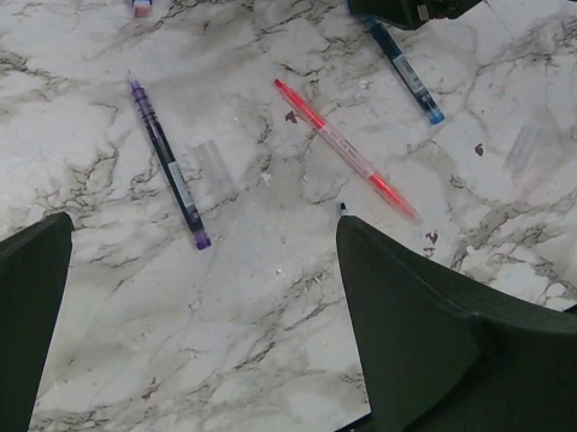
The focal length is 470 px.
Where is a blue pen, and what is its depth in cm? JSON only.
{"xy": [381, 34], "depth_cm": 34.5}
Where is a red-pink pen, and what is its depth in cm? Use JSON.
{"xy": [306, 111], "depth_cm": 32.6}
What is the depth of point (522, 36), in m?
0.378
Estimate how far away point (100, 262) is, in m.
0.292
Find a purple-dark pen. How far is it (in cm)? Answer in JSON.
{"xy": [151, 120], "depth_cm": 30.3}
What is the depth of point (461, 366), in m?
0.071
